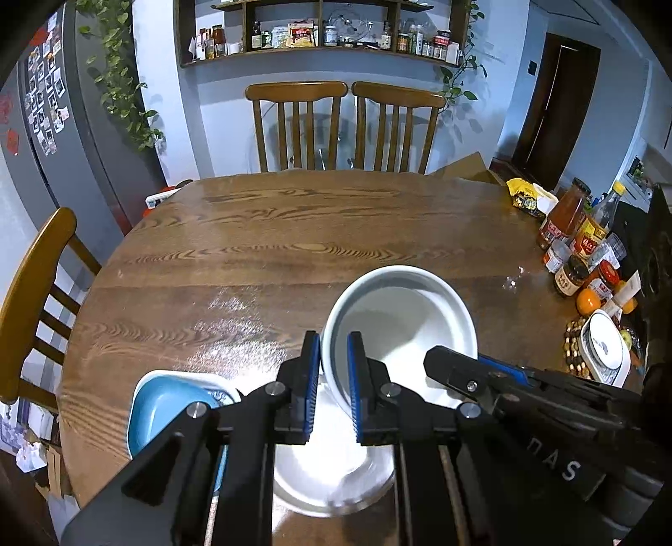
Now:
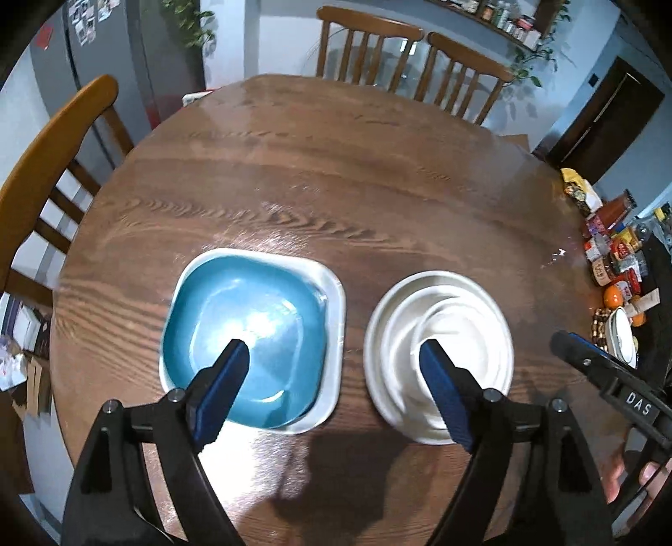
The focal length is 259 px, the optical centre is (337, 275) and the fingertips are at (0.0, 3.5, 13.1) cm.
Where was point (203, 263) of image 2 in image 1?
[147, 382]
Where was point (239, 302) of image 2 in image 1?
[175, 408]
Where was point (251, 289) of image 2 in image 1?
[181, 399]
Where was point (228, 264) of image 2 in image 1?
[162, 382]
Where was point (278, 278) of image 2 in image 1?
[196, 390]
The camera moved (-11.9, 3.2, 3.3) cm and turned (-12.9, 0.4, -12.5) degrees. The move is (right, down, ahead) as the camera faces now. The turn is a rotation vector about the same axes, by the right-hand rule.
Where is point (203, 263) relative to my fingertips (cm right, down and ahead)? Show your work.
Same point in image 1: (147, 382)
Lens distortion: too large to triangulate
Estimated depth ≈ 19.9 cm
Right of the camera ≈ -11.4 cm
Down from the camera ≈ -1.0 cm
From the fingertips = (right, down, depth) − fingertips = (-11.4, -1.0, 19.9) − (0.0, 3.5, 13.1) = (-11.4, -4.5, 6.8) cm
Is that point where the fingertips would close? no
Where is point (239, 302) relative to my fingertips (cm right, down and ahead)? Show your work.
Same point in image 1: (175, 408)
Lens distortion: too large to triangulate
Estimated depth ≈ 20.9 cm
Right of the camera ≈ -8.3 cm
Down from the camera ≈ 2.3 cm
From the fingertips = (right, down, depth) − fingertips = (-8.3, 2.3, 20.9) − (0.0, 3.5, 13.1) = (-8.3, -1.2, 7.8) cm
Is that point where the fingertips would close? no
